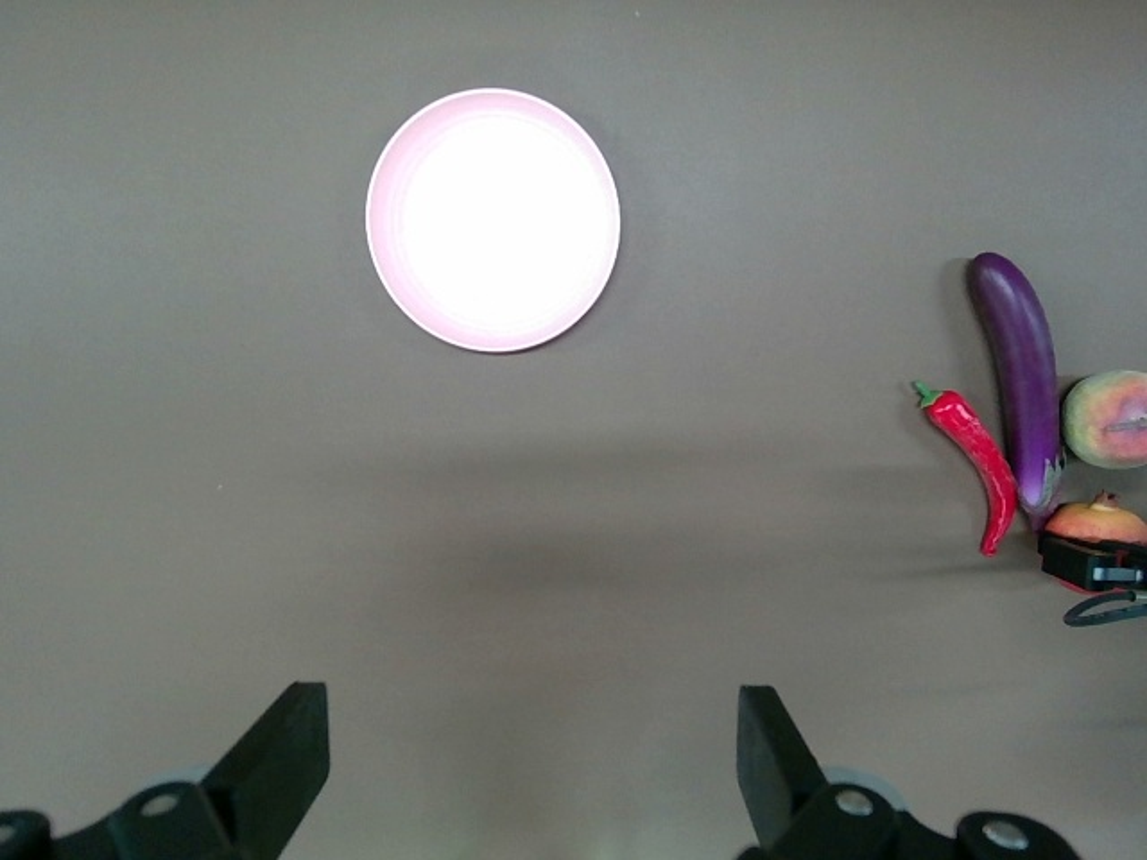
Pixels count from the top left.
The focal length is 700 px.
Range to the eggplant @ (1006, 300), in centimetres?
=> Approximately 54.0 cm.
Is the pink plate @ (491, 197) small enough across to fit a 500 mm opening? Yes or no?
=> yes
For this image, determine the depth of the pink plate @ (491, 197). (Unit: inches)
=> 21.6 in from the camera.
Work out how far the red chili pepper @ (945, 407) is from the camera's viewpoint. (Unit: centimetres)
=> The red chili pepper @ (945, 407) sits about 57.0 cm away.
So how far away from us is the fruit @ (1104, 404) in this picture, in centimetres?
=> 53.5 cm.
